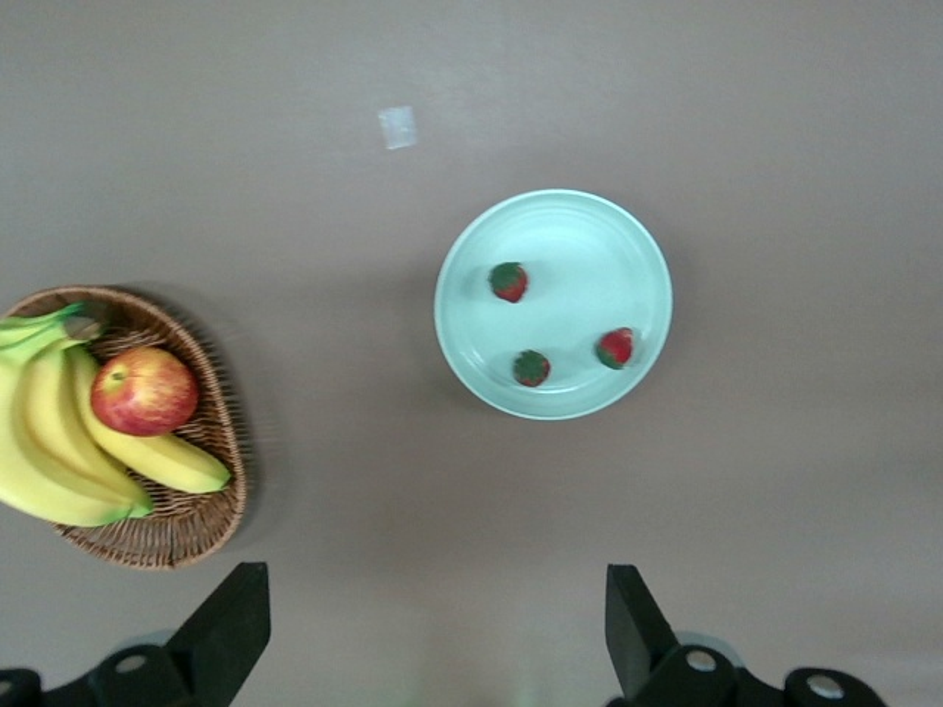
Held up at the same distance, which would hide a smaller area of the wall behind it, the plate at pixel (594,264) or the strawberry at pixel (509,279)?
the strawberry

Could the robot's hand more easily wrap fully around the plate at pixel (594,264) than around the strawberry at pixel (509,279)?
no

